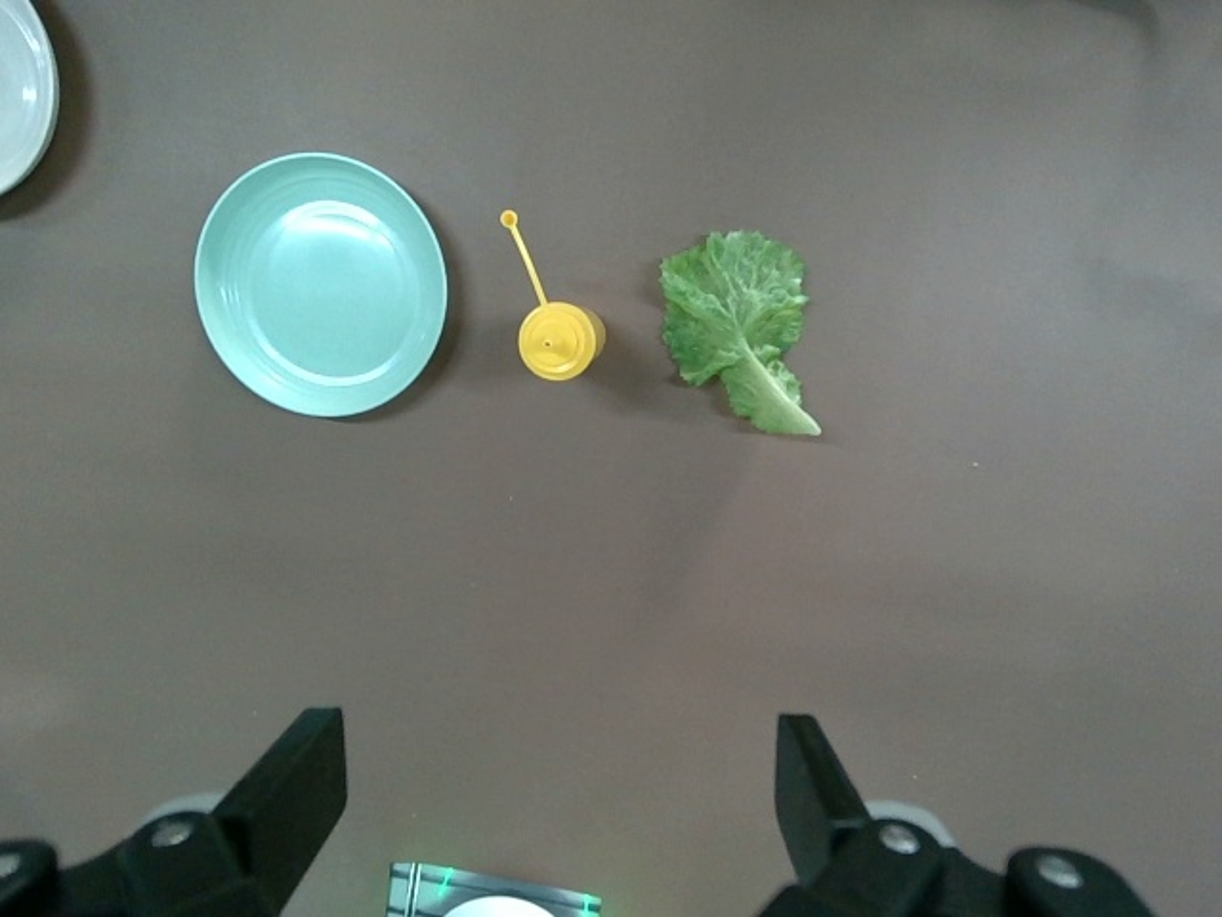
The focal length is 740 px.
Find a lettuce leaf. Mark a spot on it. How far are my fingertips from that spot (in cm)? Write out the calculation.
Where the fingertips would meet: at (567, 731), depth ≈ 16.4 cm
Lettuce leaf: at (737, 323), depth ≈ 56.5 cm
Ahead = object depth − fingertip depth = 56.5 − 16.4 = 40.1 cm
Right of the fingertips ≈ 10.4 cm
Down from the fingertips ≈ -16.5 cm
Total distance = √(ahead² + right² + down²) = √(40.1² + 10.4² + (-16.5)²) = 44.6 cm
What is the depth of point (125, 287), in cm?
59.8
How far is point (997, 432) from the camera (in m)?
0.592
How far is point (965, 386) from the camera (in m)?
0.587
